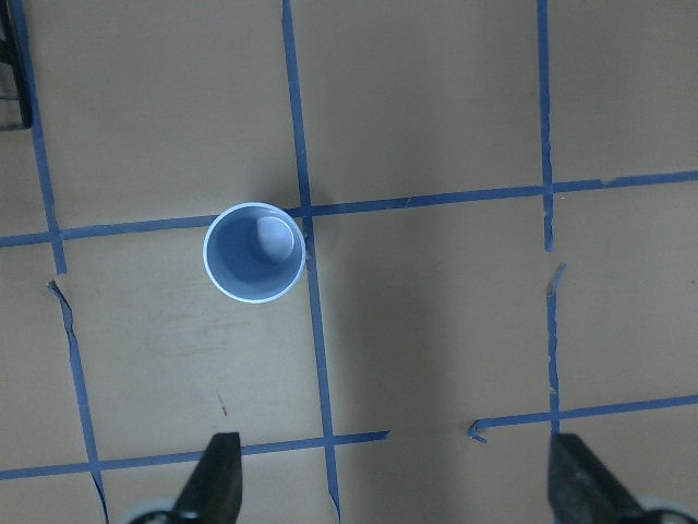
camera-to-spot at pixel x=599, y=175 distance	51.1 centimeters
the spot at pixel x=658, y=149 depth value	50.9 centimeters
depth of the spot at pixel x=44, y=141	47.7 centimeters
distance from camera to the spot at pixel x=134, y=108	47.7 centimeters
